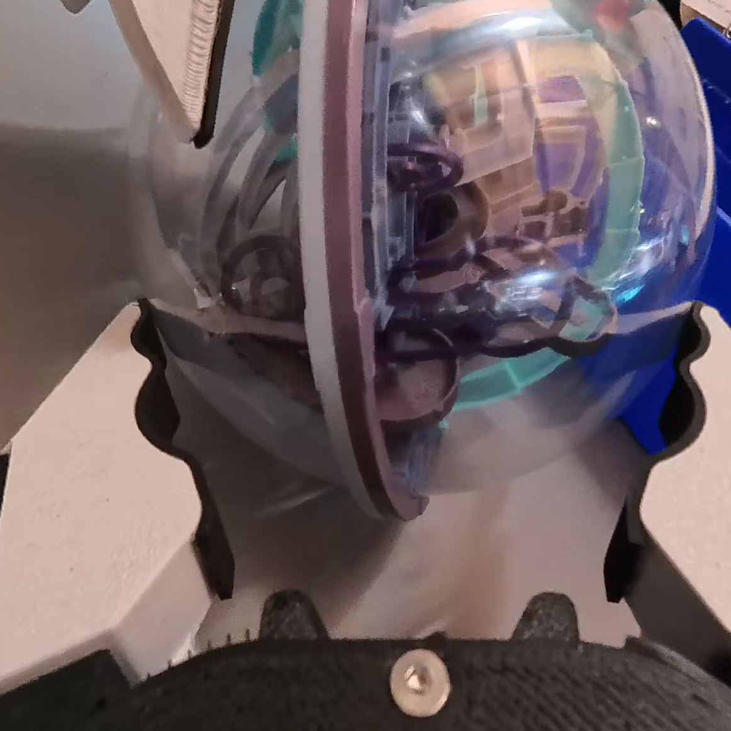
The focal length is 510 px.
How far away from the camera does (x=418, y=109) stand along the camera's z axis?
0.083 m

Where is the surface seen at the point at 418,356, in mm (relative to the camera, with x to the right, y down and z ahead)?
(10, -2, 90)

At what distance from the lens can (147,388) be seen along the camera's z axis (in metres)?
0.099

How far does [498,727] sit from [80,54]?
34.6 centimetres

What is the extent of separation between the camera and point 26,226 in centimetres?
21.3

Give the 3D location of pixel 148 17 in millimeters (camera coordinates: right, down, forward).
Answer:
(-33, -54, 79)

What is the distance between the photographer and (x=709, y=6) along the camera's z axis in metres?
0.316

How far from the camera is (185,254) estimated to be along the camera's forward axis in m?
0.106

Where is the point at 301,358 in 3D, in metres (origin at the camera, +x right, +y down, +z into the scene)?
(-0.011, -0.002, 0.098)

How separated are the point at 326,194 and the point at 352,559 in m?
0.133

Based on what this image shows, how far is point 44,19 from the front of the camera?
286mm

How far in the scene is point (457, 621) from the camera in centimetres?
17.2

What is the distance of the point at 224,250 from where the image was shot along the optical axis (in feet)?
0.327

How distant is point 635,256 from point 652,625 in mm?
64

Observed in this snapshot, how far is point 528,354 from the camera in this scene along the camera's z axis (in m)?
0.093
